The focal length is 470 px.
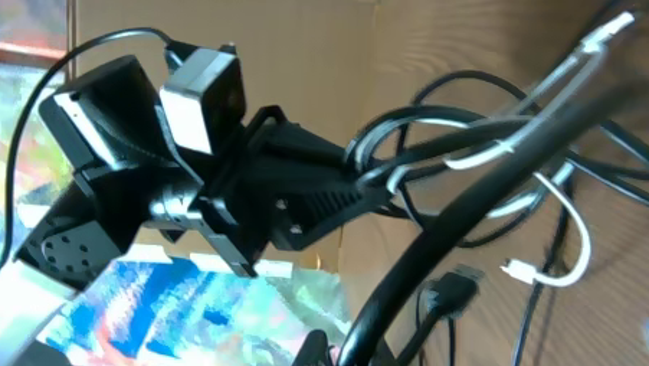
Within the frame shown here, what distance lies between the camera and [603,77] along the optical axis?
0.792 ft

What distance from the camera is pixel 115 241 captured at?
1.057ft

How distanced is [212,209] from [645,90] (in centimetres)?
22.5

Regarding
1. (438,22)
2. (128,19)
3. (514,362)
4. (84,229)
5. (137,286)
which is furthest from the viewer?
(137,286)

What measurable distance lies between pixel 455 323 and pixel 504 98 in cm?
18.7

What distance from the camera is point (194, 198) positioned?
26.6cm

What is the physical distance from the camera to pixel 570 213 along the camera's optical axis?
0.254 m

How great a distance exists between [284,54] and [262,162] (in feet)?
2.314

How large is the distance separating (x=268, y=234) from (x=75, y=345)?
96.5 centimetres

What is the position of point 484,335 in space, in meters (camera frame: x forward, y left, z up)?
(0.334, -0.116, -0.110)

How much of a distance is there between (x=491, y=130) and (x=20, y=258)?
32.6 cm

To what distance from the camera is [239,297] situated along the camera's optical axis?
3.485 ft

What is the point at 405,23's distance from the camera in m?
0.689

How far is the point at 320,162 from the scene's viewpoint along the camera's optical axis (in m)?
0.267

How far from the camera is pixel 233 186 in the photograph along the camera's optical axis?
0.260m

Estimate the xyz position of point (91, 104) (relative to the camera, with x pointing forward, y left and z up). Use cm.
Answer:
(28.7, 14.2, 4.8)

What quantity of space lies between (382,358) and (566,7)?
285 millimetres

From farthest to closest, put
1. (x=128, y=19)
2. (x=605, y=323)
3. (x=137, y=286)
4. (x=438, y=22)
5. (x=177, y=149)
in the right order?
(x=137, y=286), (x=128, y=19), (x=438, y=22), (x=177, y=149), (x=605, y=323)

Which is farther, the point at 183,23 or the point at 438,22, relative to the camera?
the point at 183,23

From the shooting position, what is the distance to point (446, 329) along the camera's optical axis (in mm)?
402

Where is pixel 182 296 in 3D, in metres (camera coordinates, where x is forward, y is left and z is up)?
(1.050, 0.320, -0.255)

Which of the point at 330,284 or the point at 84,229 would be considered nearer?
the point at 84,229

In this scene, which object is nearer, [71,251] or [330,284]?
[71,251]
